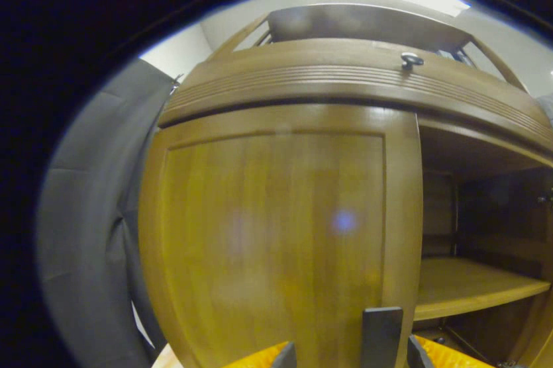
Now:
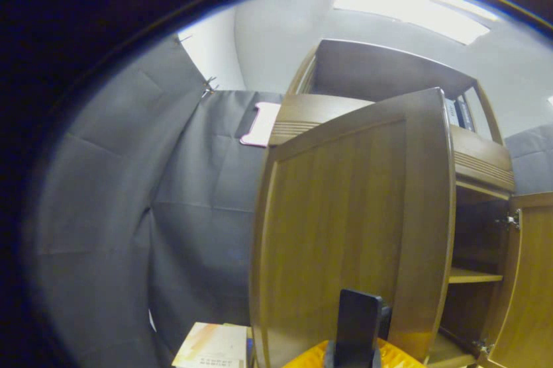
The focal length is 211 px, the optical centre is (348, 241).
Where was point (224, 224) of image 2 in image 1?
hidden
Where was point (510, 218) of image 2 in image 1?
out of view
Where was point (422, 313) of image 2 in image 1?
moved
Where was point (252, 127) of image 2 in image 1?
hidden
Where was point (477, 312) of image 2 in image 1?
[509, 329]
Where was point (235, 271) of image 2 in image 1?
hidden
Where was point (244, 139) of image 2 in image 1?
hidden
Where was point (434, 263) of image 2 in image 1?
moved
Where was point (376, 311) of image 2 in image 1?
moved
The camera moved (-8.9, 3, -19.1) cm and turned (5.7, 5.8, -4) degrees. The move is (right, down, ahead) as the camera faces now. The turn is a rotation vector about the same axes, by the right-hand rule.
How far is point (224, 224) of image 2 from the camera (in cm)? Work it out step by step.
Same point in image 1: hidden, so can't triangulate
Depth ~ 78.1 cm
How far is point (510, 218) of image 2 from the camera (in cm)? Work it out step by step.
Same point in image 1: out of view, so can't triangulate
Depth ~ 42.7 cm
